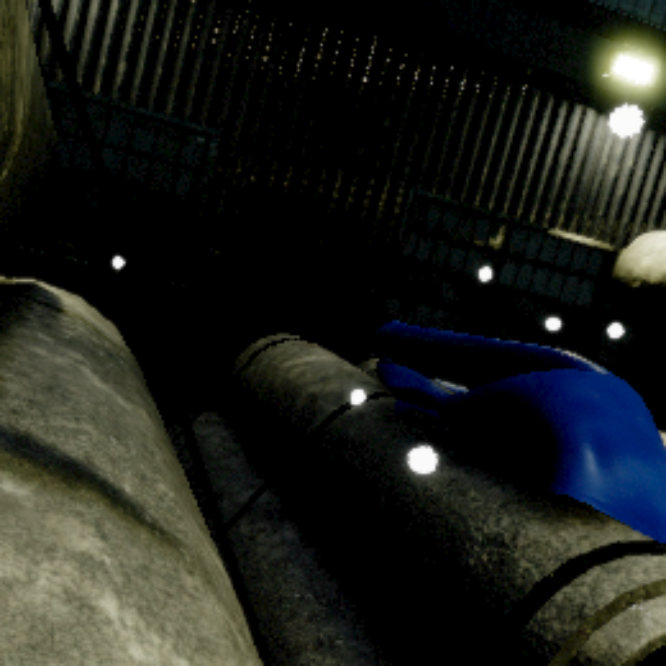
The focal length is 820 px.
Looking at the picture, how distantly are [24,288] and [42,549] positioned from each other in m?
4.10

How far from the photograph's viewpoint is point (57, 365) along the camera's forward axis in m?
3.18

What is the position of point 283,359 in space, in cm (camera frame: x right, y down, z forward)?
(-45, 24, 694)

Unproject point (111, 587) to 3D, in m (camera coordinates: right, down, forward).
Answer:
(-0.41, 0.47, 1.45)

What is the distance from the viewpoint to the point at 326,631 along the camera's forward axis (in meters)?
3.85

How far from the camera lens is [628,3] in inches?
353

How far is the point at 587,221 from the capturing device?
904 cm

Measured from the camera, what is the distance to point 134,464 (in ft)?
8.11

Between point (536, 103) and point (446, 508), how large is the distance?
6029mm

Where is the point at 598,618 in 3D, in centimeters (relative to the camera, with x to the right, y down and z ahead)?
(87, 96, 276)

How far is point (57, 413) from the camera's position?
245cm

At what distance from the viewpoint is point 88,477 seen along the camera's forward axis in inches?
78.1

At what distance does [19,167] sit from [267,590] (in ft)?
9.05

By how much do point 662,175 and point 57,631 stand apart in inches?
362

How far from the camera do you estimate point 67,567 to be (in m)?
1.44

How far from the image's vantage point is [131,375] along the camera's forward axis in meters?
4.30
